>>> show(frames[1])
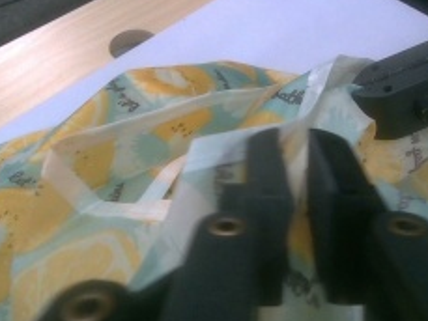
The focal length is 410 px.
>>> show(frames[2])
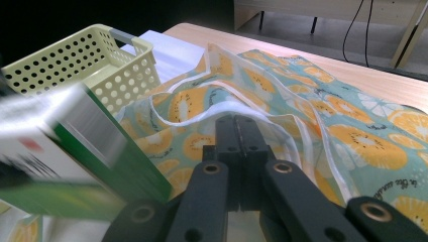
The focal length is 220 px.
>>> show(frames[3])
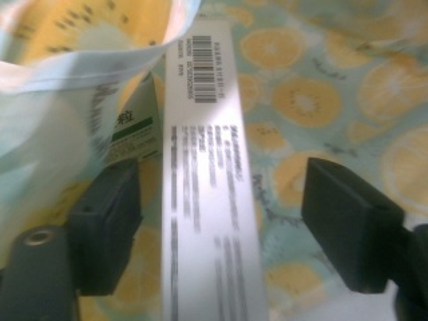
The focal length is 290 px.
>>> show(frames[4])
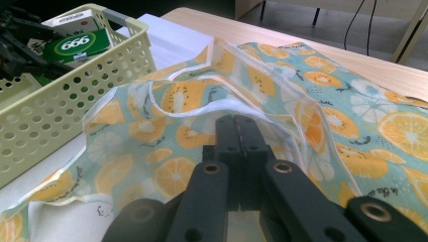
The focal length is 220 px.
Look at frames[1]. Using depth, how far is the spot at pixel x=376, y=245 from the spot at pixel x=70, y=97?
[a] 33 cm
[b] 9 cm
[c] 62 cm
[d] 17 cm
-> [a] 33 cm
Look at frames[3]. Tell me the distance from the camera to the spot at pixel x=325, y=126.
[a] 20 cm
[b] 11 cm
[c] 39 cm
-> [a] 20 cm
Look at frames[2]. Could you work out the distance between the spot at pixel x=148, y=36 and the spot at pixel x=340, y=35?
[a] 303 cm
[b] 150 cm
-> [b] 150 cm
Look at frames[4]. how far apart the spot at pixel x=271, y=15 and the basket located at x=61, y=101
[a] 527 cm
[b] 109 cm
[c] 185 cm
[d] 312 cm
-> [c] 185 cm
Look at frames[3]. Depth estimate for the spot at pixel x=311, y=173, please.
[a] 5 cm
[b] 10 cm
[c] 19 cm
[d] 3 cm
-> [b] 10 cm
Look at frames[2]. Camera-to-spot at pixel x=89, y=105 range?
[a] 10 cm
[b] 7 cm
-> [a] 10 cm
